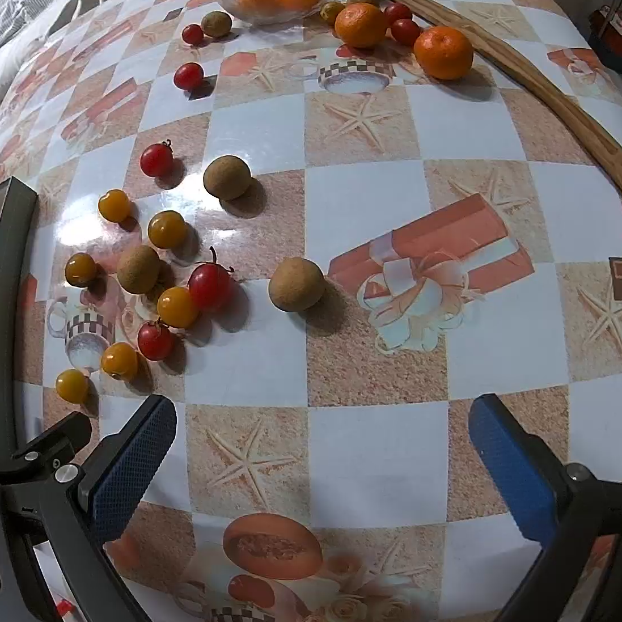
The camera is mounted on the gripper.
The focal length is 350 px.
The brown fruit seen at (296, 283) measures 2 cm across.
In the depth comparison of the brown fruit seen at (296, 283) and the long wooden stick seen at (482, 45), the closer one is the brown fruit.
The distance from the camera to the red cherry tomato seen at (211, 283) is 16 cm.
